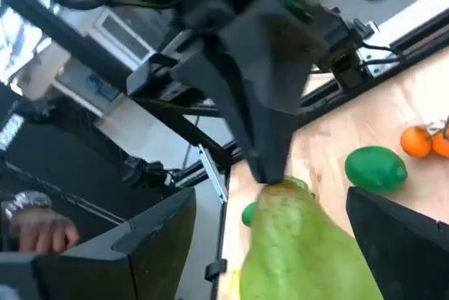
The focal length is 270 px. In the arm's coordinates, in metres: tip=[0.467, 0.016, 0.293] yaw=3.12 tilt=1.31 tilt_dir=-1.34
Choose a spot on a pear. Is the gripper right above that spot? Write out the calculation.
Pear: pixel (311, 245)
Where the gripper would land: (312, 229)
Offset right in the picture ≈ -0.004 m
Offset up in the picture ≈ -0.006 m
Picture right, in the arm's axes = (cos(yaw), sin(yaw)) = (cos(3.12), sin(3.12)) = (-1.000, 0.022)
Picture up, in the arm's axes = (-sin(yaw), cos(yaw)) = (-0.022, -1.000)
Move = offset right × picture right + offset up × picture up = -0.004 × (-1.000, 0.022) + (-0.006) × (-0.022, -1.000) = (0.004, 0.006) m
Target = tip + move = (0.467, 0.016) + (0.004, 0.006) = (0.471, 0.022) m
Length of the move = √(0.004² + 0.006²) = 0.007 m
Lined up (within 0.02 m)? 0.007 < 0.02, so yes
